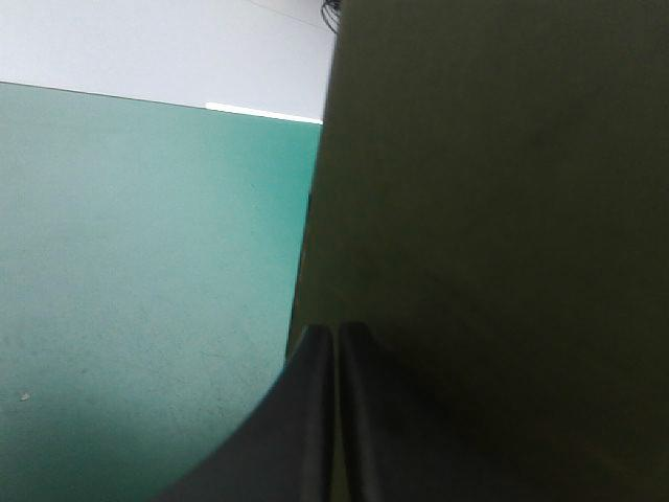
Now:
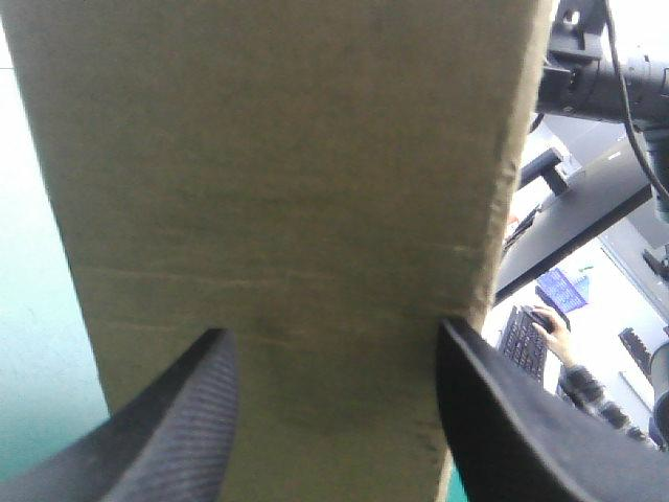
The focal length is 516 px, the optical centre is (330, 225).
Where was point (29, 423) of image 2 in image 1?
[135, 409]
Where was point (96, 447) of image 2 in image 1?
on the gripper
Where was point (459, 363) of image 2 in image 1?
on the gripper
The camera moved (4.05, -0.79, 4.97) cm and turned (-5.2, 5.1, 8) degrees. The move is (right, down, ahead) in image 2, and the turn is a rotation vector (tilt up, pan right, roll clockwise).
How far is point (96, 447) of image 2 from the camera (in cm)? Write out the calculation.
Match in image 1: it moves with the camera, so can't triangulate
Estimated depth ≈ 7.3 cm
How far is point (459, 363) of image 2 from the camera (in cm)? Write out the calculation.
Match in image 1: it moves with the camera, so can't triangulate
Estimated depth ≈ 10.0 cm
